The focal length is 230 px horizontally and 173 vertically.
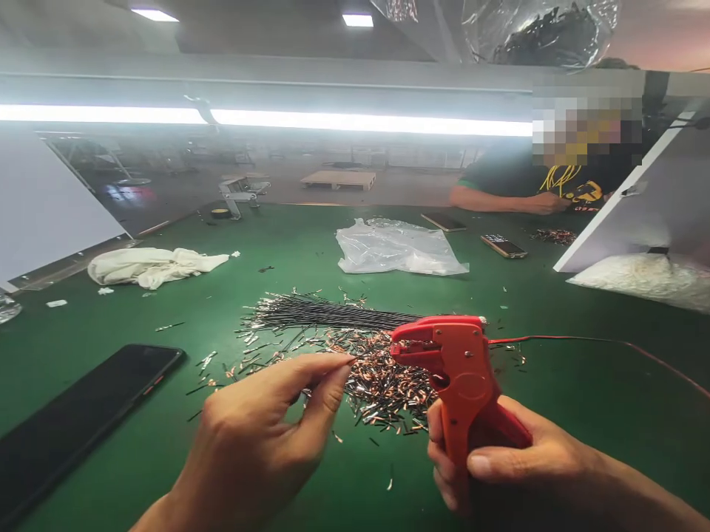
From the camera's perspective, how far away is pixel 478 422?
15.4 centimetres

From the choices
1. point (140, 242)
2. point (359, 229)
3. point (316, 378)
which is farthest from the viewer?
point (140, 242)

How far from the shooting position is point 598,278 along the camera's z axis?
0.38 meters

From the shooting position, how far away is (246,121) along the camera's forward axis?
0.24m

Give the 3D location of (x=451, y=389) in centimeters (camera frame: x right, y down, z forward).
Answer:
(6.9, 11.6, 15.9)

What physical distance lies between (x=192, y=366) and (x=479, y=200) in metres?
0.95

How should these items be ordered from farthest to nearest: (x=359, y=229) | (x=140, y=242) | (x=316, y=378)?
1. (x=140, y=242)
2. (x=359, y=229)
3. (x=316, y=378)

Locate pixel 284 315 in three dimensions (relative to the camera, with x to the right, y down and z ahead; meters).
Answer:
(-0.103, 0.098, 0.366)

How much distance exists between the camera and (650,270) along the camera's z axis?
33.6cm

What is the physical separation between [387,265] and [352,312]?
165mm

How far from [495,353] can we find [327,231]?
518 mm

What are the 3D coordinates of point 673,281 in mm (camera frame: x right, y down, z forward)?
(512, 32, 315)

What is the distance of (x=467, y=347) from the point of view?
0.16m

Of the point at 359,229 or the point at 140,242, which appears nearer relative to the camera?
the point at 359,229

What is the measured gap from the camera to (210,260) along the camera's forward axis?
512 mm

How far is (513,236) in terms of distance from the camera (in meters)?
0.60

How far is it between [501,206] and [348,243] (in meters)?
0.61

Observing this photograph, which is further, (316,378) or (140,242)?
(140,242)

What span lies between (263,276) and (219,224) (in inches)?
14.50

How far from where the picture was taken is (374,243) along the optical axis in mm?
506

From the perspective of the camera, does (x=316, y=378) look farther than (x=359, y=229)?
No

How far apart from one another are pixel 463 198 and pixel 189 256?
2.856 feet

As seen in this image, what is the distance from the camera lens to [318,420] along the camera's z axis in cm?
13.5
